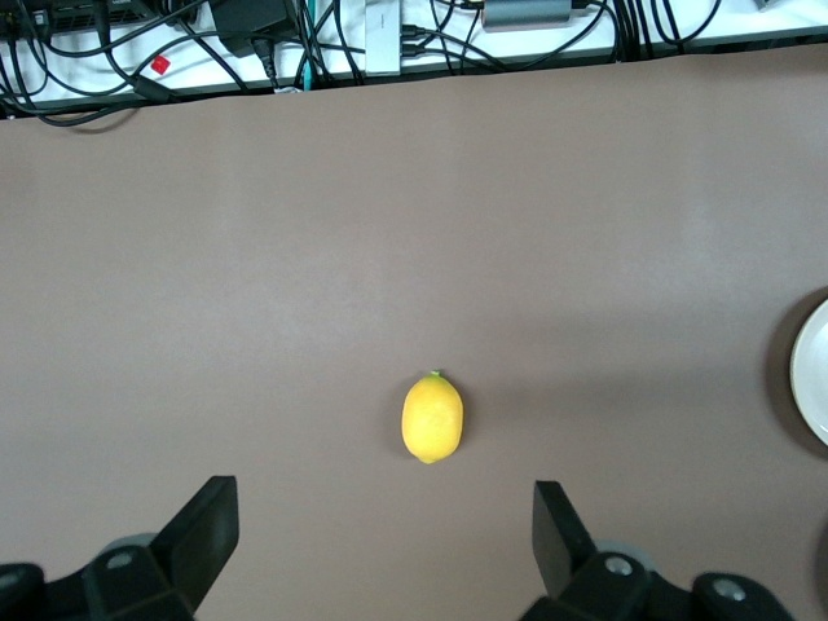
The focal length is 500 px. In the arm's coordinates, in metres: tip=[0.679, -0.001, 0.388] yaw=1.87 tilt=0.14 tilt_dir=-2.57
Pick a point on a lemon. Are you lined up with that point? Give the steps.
Lemon: at (432, 408)
Spot straight below the gripper: (421, 392)
Error right in the image ~ 0.010 m
Error up in the image ~ -0.015 m
Image right, in the arm's axes = (cos(yaw), sin(yaw)) = (cos(1.87), sin(1.87)) = (-0.295, 0.956)
Image up, in the arm's axes = (-sin(yaw), cos(yaw)) = (-0.956, -0.295)
Move = error right * image right + error up * image up = 0.010 * (-0.295, 0.956) + (-0.015) * (-0.956, -0.295) = (0.011, 0.014) m
Goal = tip + move = (0.679, -0.001) + (0.011, 0.014) = (0.690, 0.013) m
Length of the move = sqrt(0.011**2 + 0.014**2) = 0.018 m
Lined up (within 0.02 m)? 0.018 < 0.02, so yes
